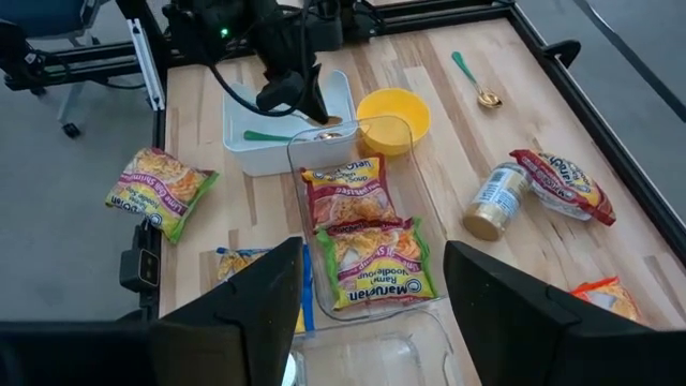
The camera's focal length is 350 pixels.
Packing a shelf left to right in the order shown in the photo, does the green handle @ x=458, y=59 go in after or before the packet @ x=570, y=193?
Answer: before
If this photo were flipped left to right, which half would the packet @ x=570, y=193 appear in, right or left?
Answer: left
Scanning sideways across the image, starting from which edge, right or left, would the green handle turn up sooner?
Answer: right
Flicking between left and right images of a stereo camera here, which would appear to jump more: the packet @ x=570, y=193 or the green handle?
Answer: the packet
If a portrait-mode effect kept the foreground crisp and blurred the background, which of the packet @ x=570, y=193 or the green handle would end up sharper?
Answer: the packet
